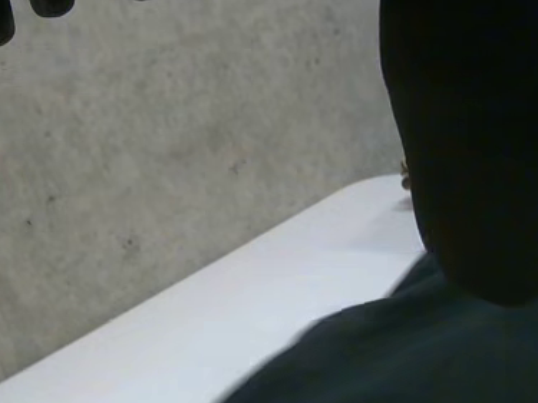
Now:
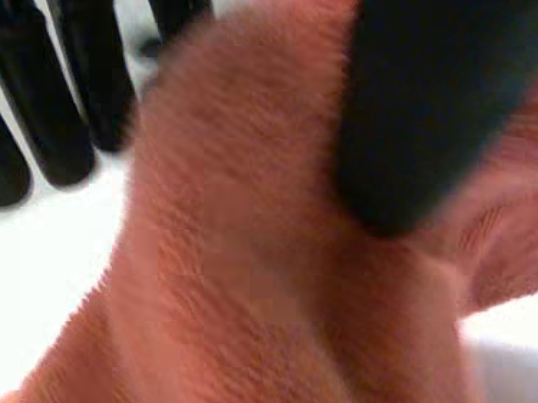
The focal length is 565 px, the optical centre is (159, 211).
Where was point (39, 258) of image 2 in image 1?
[318, 286]
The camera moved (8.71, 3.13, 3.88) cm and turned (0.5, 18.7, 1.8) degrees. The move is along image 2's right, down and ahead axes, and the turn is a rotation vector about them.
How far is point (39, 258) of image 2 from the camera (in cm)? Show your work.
Match in image 1: (318, 286)
Lens distortion: small
With the camera's turn undone = (318, 286) rotated by (-0.5, -18.7, -1.8) degrees = (132, 286)
Shift in x = 132 - 39 = 93 px
Pixels from centre = 132 - 159 = -27 px
Depth = (focal length * move right - pixels from centre * move ahead) / shift = (565 * 8.71 - (-27) * 3.88) / 93 = (4921.15 - (-104.76)) / 93 = 5025.91 / 93 = 54.0 cm
